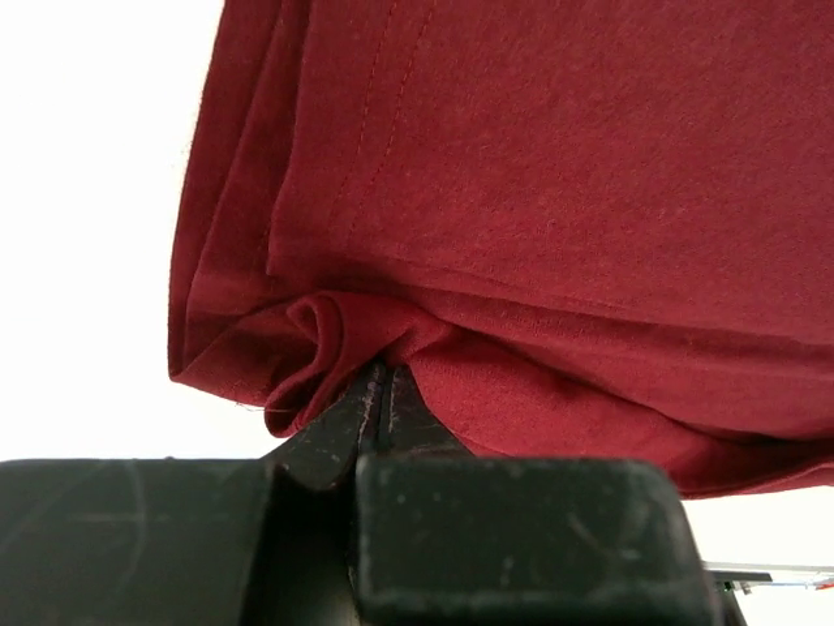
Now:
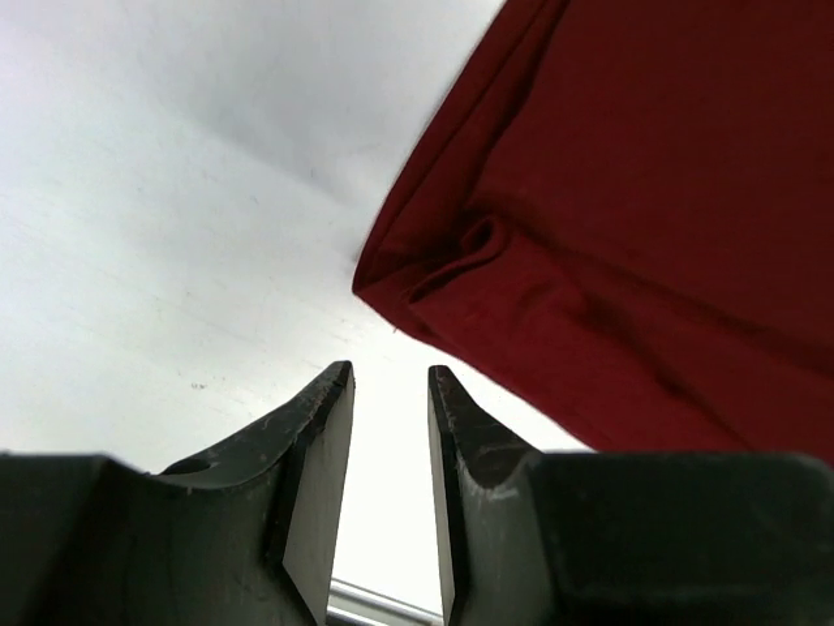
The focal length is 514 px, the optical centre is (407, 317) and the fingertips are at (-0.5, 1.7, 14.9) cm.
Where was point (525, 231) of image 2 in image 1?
[357, 290]
